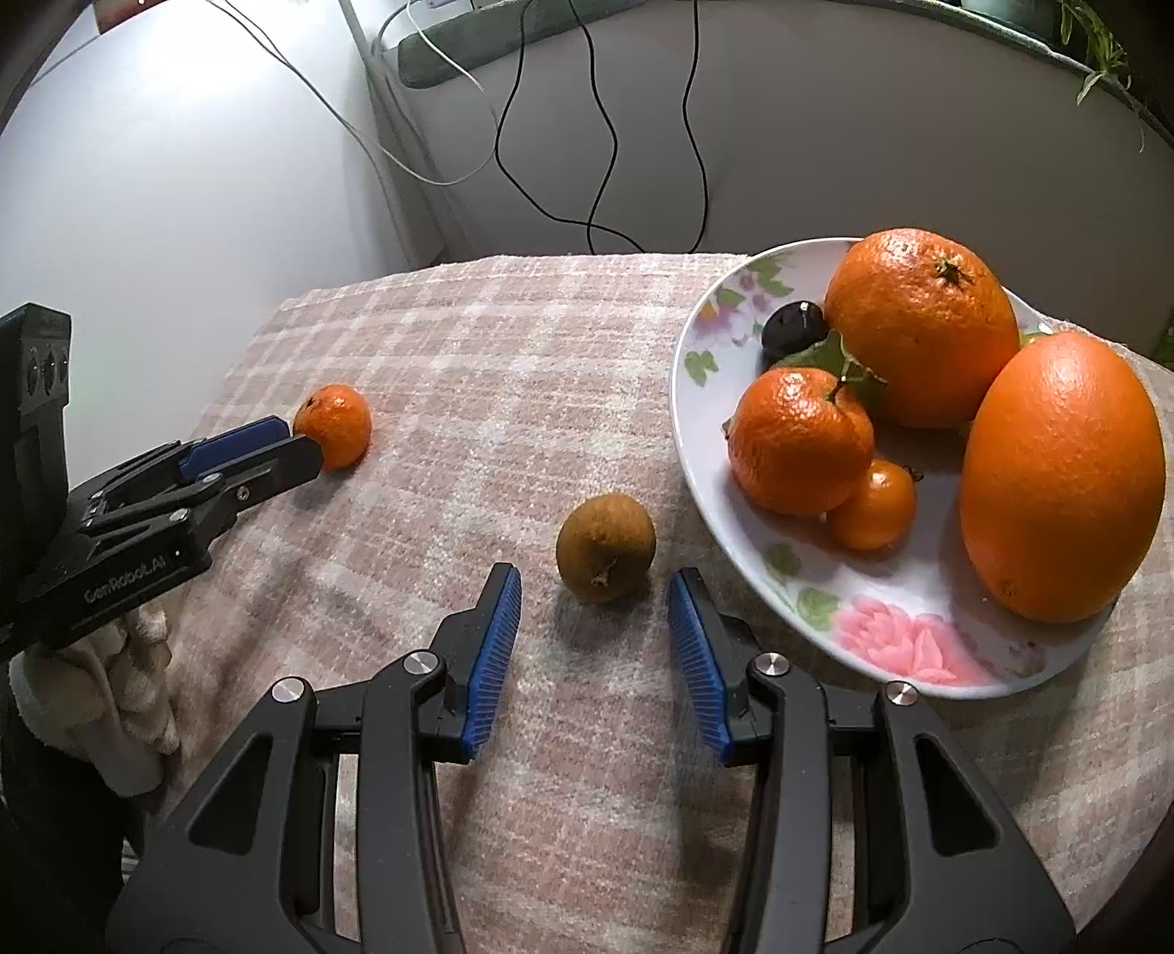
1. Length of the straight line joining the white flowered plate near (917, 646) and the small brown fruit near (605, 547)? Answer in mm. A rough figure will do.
About 84 mm
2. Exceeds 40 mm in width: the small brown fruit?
No
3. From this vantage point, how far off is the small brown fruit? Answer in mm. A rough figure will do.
About 117 mm
